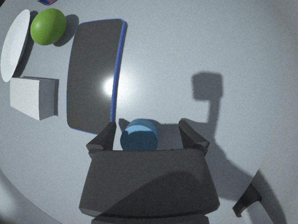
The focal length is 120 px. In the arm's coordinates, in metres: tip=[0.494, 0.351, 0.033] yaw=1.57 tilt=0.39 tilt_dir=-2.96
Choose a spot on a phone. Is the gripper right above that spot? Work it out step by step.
Phone: at (93, 74)
Where the gripper would land: (147, 121)
Offset right in the picture ≈ -0.063 m
Offset up in the picture ≈ 0.058 m
Picture right, in the arm's axes = (cos(yaw), sin(yaw)) = (cos(1.57), sin(1.57)) = (0.001, 1.000)
Picture up, in the arm's axes = (-sin(yaw), cos(yaw)) = (-1.000, 0.001)
Move = offset right × picture right + offset up × picture up = -0.063 × (0.001, 1.000) + 0.058 × (-1.000, 0.001) = (-0.058, -0.063) m
New position = tip + move = (0.494, 0.351) + (-0.058, -0.063) = (0.436, 0.288) m
Distance to move = √((-0.058)² + (-0.063)²) = 0.086 m
Lined up (within 0.02 m)? 0.086 ≥ 0.02, so no
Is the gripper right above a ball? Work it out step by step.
Ball: at (49, 28)
Where the gripper would land: (147, 121)
Offset right in the picture ≈ -0.118 m
Offset up in the picture ≈ 0.125 m
Picture right, in the arm's axes = (cos(yaw), sin(yaw)) = (cos(1.57), sin(1.57)) = (0.001, 1.000)
Picture up, in the arm's axes = (-sin(yaw), cos(yaw)) = (-1.000, 0.001)
Move = offset right × picture right + offset up × picture up = -0.118 × (0.001, 1.000) + 0.125 × (-1.000, 0.001) = (-0.125, -0.118) m
New position = tip + move = (0.494, 0.351) + (-0.125, -0.118) = (0.369, 0.233) m
Distance to move = √((-0.125)² + (-0.118)²) = 0.172 m
Lined up (within 0.02 m)? 0.172 ≥ 0.02, so no
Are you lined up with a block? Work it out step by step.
Block: at (33, 96)
Where the gripper would land: (147, 121)
Offset right in the picture ≈ -0.162 m
Offset up in the picture ≈ 0.041 m
Picture right, in the arm's axes = (cos(yaw), sin(yaw)) = (cos(1.57), sin(1.57)) = (0.001, 1.000)
Picture up, in the arm's axes = (-sin(yaw), cos(yaw)) = (-1.000, 0.001)
Move = offset right × picture right + offset up × picture up = -0.162 × (0.001, 1.000) + 0.041 × (-1.000, 0.001) = (-0.041, -0.162) m
New position = tip + move = (0.494, 0.351) + (-0.041, -0.162) = (0.453, 0.189) m
Distance to move = √((-0.041)² + (-0.162)²) = 0.167 m
Lined up (within 0.02 m)? 0.167 ≥ 0.02, so no
